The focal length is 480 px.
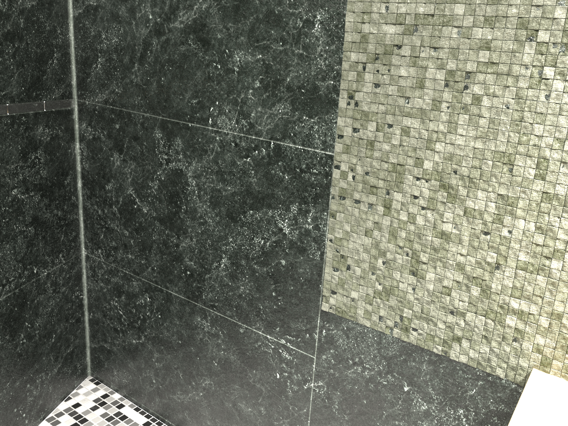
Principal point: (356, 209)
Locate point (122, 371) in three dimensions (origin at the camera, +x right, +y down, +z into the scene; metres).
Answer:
(-0.86, 0.60, 1.79)

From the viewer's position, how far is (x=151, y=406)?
1.74m

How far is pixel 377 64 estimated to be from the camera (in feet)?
3.41

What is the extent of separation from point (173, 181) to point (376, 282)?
71 centimetres

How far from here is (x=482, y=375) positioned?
1.05 metres

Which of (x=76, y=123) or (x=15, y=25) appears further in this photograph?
(x=76, y=123)

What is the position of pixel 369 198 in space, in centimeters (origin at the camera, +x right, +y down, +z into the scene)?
(3, -3, 111)

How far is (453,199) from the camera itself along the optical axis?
101cm

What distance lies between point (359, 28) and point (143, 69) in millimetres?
736

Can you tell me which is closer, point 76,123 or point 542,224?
point 542,224

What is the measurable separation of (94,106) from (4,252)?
0.52 meters

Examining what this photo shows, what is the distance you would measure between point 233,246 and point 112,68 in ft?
2.24

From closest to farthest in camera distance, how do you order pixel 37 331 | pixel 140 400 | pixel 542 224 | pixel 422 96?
pixel 542 224
pixel 422 96
pixel 37 331
pixel 140 400

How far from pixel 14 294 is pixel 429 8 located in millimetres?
1432

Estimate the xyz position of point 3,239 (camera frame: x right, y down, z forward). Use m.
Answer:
(-1.01, 0.09, 1.39)

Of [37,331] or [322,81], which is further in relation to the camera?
[37,331]

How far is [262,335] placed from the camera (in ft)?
4.52

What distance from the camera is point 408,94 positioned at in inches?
39.9

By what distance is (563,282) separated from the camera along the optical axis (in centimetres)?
93

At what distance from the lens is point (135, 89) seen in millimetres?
1461

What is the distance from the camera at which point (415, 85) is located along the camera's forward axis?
3.29ft

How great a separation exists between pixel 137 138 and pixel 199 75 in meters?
0.34

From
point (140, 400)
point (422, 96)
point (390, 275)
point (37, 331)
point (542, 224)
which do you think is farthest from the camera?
point (140, 400)
